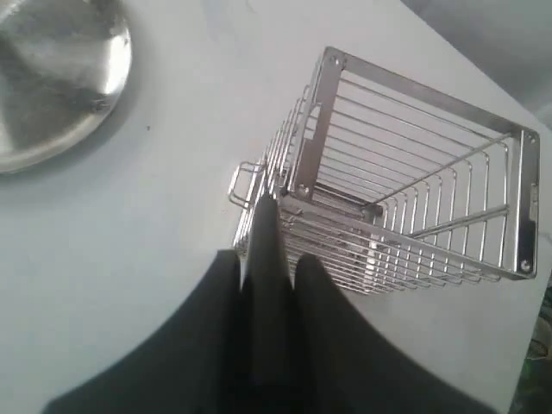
[INFO] camera range to the point at column 532, row 169: 26.6 centimeters
[INFO] camera depth of the point at column 484, row 177: 55.1 centimeters
[INFO] farther from camera (the point at column 182, row 337 vs the point at column 497, row 159): the point at column 497, row 159
[INFO] depth of the point at column 345, row 86: 54.8 centimeters
[INFO] the point at column 442, row 114 distance from lens: 57.8 centimeters
[INFO] the point at column 285, row 43 z distance from camera: 54.1 centimeters
[INFO] Distance (the point at column 442, row 114, the point at column 285, row 43): 23.2 centimeters
[INFO] estimated 3D distance, the point at column 182, row 337 to the point at column 532, row 169: 26.2 centimeters
